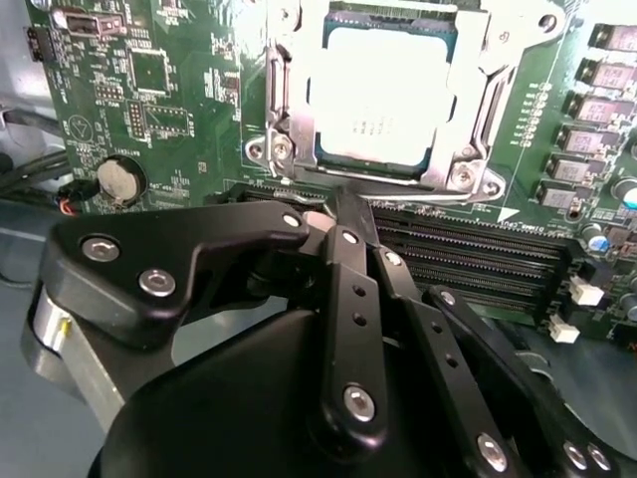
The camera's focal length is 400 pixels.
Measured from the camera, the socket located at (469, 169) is 14.3 centimeters away.
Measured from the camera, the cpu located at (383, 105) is 13.7 centimeters away.
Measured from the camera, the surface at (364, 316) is 8.7 centimeters away.
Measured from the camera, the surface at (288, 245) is 11.1 centimeters away.
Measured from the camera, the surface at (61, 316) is 7.3 centimeters away.
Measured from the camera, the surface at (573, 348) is 17.2 centimeters away.
